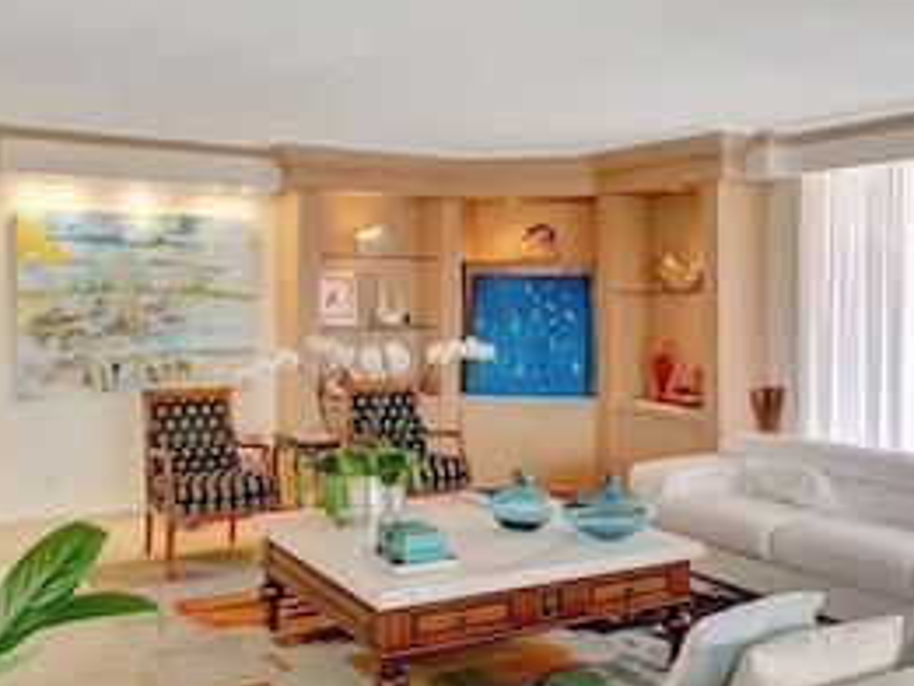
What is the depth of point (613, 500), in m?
4.219
